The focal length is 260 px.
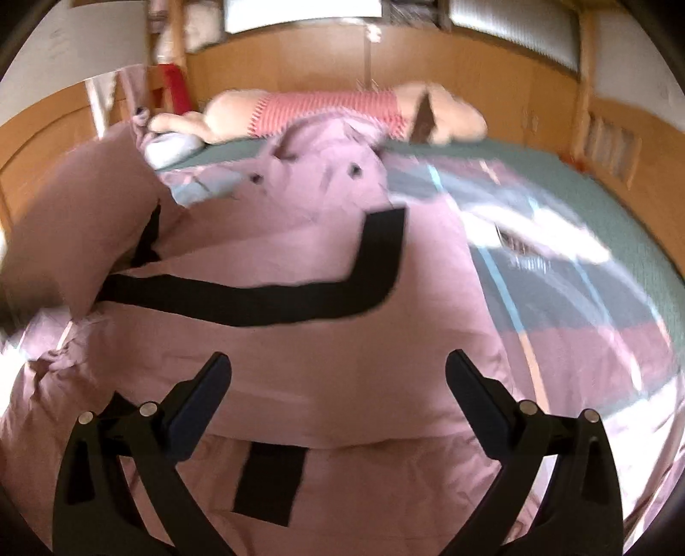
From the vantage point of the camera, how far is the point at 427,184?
474mm

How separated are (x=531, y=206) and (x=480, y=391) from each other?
1.655 feet

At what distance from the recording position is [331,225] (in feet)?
0.890

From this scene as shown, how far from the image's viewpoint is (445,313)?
20.6cm

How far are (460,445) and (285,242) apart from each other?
0.794 feet

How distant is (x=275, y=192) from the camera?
1.203 ft

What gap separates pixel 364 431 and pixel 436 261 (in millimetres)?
157

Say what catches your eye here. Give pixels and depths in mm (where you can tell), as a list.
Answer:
- pale blue cushion (169,148): 682 mm
- bed (600,205)
- cream plush toy (415,97): 687 mm

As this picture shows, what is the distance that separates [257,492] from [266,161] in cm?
42.3

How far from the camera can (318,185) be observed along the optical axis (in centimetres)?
35.9

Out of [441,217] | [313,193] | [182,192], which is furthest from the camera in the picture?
[182,192]

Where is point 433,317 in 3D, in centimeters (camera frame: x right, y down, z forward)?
(7.7, 3.1, 20.5)

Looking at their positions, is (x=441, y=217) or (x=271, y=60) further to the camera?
(x=271, y=60)

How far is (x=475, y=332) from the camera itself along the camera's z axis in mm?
197

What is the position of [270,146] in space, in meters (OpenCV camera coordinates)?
(-0.117, -0.227, 0.403)

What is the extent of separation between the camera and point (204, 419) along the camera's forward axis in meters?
0.074

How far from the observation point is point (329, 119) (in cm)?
50.4

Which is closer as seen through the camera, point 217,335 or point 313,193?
point 217,335
